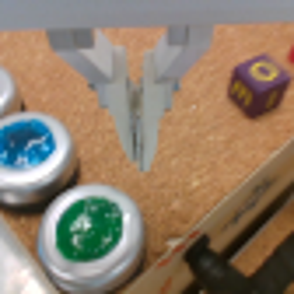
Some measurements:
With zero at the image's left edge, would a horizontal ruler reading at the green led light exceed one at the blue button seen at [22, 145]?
yes
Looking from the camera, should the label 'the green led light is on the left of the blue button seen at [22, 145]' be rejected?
yes
